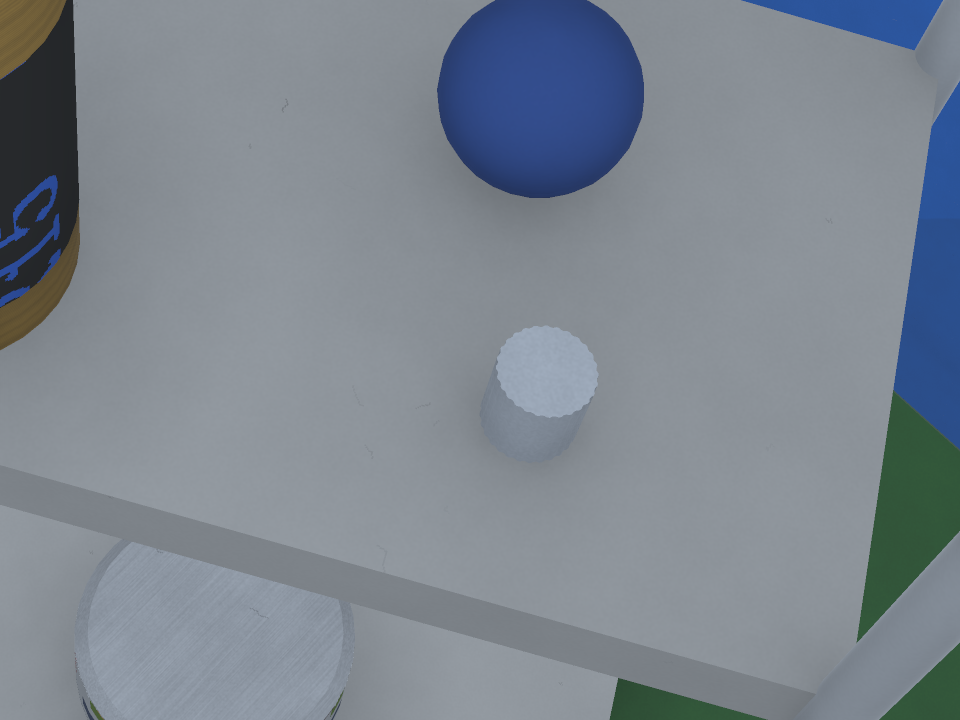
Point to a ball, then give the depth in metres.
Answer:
(540, 95), 0.367 metres

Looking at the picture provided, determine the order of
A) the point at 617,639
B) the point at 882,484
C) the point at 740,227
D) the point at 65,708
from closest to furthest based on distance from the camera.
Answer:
the point at 617,639, the point at 740,227, the point at 65,708, the point at 882,484

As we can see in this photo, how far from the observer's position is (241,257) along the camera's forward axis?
1.255ft

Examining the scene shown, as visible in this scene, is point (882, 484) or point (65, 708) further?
point (882, 484)

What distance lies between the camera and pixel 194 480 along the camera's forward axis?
1.179 ft

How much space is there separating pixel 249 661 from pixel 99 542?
0.079m

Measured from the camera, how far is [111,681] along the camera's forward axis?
0.596 meters

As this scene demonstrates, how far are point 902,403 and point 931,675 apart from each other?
10.6 cm

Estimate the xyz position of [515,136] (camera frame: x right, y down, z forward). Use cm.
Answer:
(0.7, -4.1, 37.1)

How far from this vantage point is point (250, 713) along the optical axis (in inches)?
23.56

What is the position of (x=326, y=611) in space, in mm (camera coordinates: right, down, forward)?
(-47, 77, 617)

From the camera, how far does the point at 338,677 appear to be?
0.609m

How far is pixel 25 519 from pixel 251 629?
0.309 ft

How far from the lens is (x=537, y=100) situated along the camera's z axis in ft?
1.205

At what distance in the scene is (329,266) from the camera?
385 mm

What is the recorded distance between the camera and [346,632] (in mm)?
616

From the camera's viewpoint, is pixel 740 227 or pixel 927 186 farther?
pixel 927 186

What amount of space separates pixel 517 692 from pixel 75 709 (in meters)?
0.141
